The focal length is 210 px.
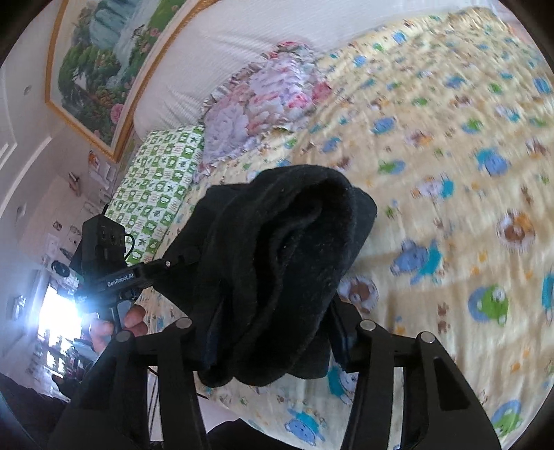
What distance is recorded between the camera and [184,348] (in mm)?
64

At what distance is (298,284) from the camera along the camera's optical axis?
9.4 cm

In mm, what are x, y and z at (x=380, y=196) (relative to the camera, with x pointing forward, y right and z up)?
(164, 88, 28)

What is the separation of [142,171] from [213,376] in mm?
791

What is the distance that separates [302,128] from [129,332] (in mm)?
406

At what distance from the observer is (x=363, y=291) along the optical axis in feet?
0.434

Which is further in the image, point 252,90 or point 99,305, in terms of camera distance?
point 252,90

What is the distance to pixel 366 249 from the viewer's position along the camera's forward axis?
148 millimetres

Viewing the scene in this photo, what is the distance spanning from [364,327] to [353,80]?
16.16 inches

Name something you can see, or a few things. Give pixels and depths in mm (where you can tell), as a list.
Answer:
- framed painting (100,62)
- folded layers (287,242): 95 mm

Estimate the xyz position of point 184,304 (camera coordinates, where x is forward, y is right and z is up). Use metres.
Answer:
(0.216, -0.103, -0.085)

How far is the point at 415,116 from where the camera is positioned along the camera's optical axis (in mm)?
180

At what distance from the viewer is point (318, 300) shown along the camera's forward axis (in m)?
0.087

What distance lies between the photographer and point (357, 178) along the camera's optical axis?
19.4 centimetres

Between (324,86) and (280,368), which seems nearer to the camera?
(280,368)

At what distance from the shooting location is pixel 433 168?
0.136 m

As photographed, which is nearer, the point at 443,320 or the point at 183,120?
the point at 443,320

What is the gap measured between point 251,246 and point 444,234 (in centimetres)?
12.3
